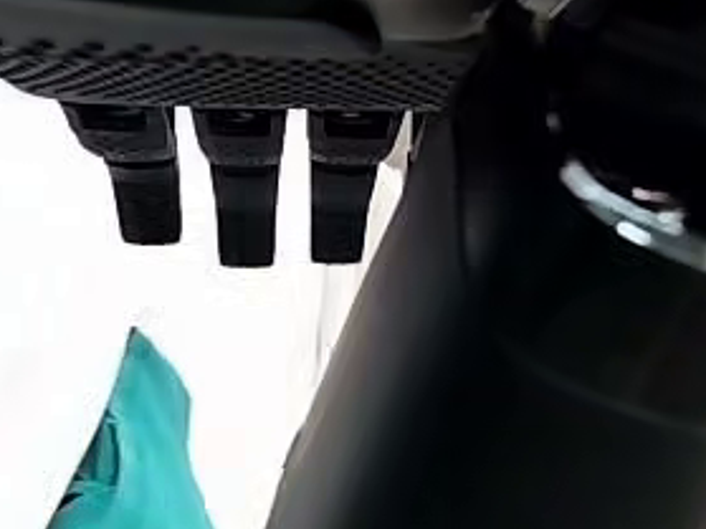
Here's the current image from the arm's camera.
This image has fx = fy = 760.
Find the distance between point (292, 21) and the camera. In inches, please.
The picture puts point (292, 21) at a depth of 2.6 inches.
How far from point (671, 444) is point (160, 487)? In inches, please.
The actual distance between point (160, 487) and point (671, 444) is close to 13.9 inches.
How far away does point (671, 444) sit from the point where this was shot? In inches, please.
The distance between the lens and point (671, 444) is 2.5 inches.
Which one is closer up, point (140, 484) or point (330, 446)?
The nearer to the camera, of point (140, 484) and point (330, 446), is point (330, 446).
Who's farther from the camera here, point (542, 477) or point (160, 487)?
Of point (542, 477) and point (160, 487), the one with the larger depth is point (160, 487).
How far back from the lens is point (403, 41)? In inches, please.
From where the picture was taken, point (403, 41) is about 2.8 inches away.
